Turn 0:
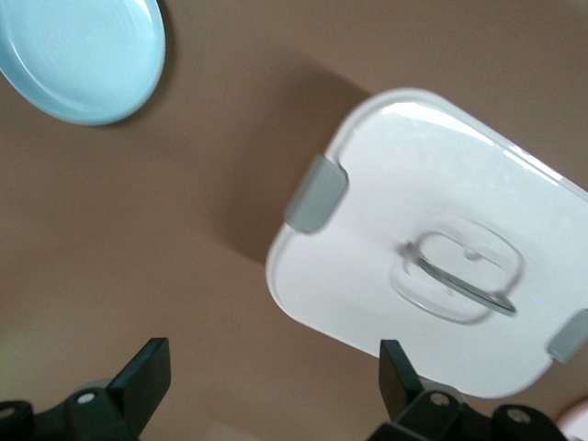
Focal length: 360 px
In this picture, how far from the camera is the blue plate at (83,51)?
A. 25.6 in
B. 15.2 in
B.
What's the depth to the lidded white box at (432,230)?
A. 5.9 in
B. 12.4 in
B.
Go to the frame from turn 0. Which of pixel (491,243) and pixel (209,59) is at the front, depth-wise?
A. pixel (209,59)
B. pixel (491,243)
B.
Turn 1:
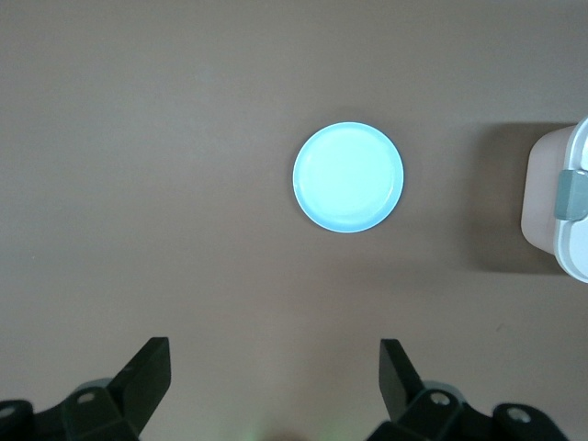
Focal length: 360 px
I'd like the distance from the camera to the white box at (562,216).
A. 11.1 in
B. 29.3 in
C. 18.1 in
C.
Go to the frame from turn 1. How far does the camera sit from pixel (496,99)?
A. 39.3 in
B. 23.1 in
B.
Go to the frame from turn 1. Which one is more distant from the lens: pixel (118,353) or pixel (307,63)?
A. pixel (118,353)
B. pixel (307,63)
A.
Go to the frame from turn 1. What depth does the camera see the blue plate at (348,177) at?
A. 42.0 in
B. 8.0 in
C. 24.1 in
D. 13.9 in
C.
